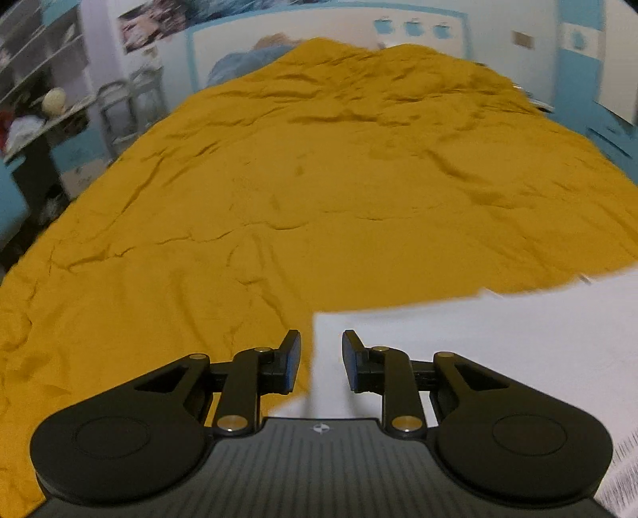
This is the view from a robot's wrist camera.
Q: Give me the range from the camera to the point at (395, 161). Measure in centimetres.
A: 50.4
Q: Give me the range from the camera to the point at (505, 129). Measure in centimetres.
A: 63.9
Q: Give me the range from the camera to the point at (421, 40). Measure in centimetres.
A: 126.4
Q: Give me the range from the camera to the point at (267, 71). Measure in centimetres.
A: 98.3
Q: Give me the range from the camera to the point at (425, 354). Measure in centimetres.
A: 23.6
